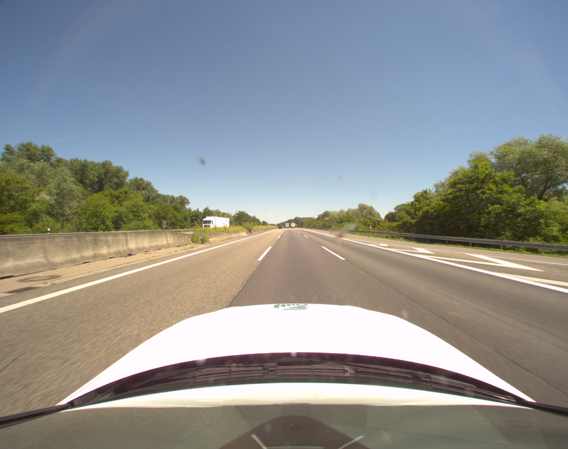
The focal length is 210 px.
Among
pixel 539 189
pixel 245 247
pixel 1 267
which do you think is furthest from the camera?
pixel 539 189

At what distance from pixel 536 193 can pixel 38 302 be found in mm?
32263

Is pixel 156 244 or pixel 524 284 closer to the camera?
pixel 524 284

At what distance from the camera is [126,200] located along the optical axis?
44.0 meters

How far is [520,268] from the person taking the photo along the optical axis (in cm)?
710

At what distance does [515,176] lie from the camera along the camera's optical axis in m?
20.3

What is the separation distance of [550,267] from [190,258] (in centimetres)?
1388

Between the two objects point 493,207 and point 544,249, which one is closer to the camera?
point 544,249

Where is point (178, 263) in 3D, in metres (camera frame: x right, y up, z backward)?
(-4.50, -1.63, -8.75)

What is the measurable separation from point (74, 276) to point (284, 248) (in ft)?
32.1

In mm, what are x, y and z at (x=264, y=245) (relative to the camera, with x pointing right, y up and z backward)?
(-1845, -1694, -16395)

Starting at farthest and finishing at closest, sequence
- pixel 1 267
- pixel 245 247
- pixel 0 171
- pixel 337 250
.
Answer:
pixel 0 171 > pixel 245 247 > pixel 337 250 > pixel 1 267

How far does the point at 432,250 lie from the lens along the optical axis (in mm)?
12344

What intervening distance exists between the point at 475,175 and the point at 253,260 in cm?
2048

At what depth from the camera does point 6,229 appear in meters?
24.6

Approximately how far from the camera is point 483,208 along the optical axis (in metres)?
18.1

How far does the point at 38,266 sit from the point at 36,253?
1.42 feet

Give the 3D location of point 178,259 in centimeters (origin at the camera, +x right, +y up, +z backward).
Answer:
(-502, -163, -974)

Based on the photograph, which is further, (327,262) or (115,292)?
(327,262)

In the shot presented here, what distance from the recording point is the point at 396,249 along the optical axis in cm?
1268

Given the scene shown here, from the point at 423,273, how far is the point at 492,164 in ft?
78.5

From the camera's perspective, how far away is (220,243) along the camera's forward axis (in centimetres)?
1902

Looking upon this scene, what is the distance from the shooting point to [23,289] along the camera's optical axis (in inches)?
205
